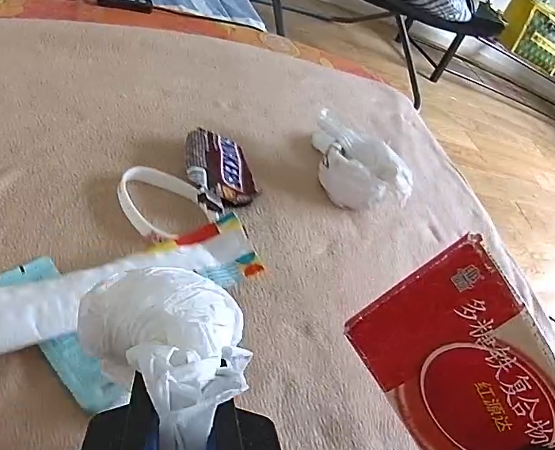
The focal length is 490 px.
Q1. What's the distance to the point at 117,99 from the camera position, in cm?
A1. Roughly 38.3 centimeters

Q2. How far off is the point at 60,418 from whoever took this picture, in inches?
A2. Roughly 8.0 inches

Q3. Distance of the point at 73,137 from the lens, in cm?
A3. Roughly 33.3 centimeters

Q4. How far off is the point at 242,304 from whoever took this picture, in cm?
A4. Roughly 30.0 centimeters

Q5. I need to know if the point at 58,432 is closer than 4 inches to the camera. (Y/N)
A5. N

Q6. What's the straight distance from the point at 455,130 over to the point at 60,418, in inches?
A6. Roughly 62.1 inches

